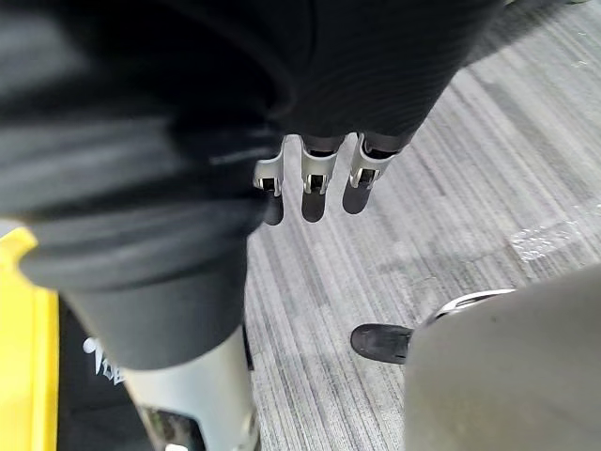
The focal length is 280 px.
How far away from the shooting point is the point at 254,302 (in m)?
0.652

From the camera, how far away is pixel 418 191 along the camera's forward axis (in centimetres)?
59.8

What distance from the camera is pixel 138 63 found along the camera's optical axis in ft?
0.120

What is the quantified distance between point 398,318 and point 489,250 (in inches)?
8.35

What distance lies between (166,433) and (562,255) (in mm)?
662

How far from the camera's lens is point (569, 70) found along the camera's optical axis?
1.842 ft

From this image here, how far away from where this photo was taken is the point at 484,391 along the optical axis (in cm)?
13.4

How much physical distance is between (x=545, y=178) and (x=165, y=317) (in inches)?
27.67

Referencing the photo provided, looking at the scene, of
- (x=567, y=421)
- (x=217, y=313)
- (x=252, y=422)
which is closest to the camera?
(x=217, y=313)

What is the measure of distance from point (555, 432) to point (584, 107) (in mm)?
710

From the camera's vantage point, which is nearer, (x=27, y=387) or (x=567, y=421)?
(x=567, y=421)

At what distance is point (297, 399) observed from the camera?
22.13 inches

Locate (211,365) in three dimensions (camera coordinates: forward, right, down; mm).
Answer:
(64, -18, 29)

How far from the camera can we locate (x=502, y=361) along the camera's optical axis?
0.103 metres

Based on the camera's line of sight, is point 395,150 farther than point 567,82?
No

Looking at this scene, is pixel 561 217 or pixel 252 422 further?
pixel 561 217

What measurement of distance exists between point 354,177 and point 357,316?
1.559 feet

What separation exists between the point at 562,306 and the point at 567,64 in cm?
77.6

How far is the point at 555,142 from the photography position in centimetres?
53.9

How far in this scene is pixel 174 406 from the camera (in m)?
0.061

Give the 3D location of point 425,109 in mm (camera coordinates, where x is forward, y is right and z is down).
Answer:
(76, 36, -34)

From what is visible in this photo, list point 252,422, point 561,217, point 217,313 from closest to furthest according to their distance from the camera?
point 217,313
point 252,422
point 561,217

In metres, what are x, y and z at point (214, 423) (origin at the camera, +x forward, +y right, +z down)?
(0.067, -0.018, 0.044)
